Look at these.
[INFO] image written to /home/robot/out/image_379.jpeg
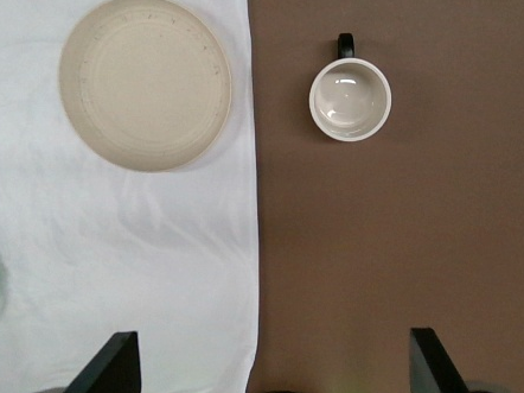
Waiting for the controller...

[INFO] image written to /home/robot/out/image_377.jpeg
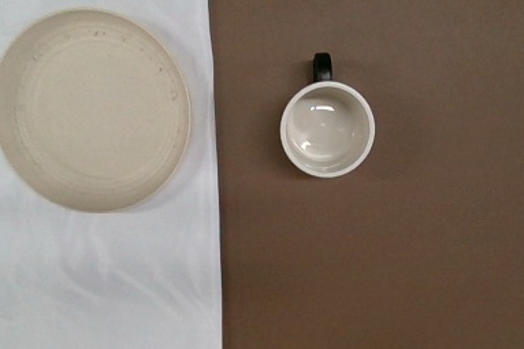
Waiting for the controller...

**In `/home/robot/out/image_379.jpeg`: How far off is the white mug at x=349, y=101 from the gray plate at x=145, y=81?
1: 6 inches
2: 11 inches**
2

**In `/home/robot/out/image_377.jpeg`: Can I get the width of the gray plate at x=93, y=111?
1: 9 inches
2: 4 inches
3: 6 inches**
1

